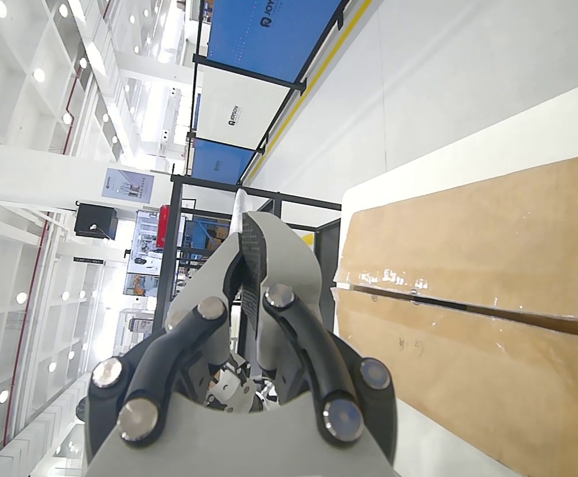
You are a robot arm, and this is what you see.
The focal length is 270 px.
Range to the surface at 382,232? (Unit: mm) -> 387 millimeters.
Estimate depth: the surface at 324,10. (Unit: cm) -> 203.0 centimeters.
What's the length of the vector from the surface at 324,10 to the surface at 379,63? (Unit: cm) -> 81.1 centimeters.
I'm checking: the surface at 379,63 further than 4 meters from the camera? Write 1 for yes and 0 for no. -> 0
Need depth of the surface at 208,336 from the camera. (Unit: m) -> 0.076 meters.
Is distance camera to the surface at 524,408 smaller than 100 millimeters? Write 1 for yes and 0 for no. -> 0
